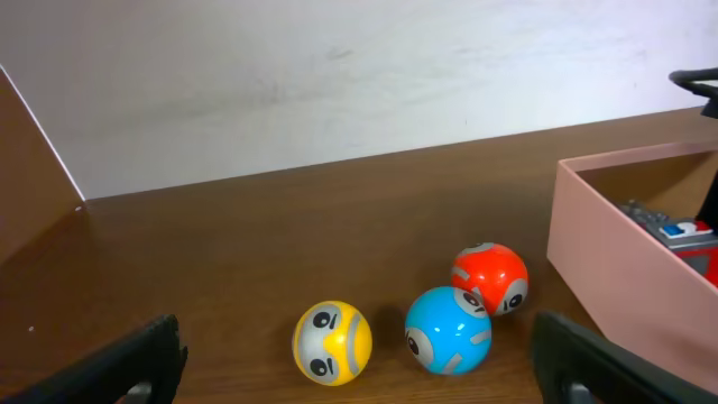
Q1. How should I move, left or right, to get my gripper in line with the truck at <673, 229>?
A1. Should be right.

Q2. how far do I still have to push forward to be even with the container at <628, 258>
Roughly is fine.
A2. Approximately 0.12 meters.

Q3. lateral delta fingertips to the container at <628, 258>
Roughly is fine.
A3. Approximately 0.17 meters right.

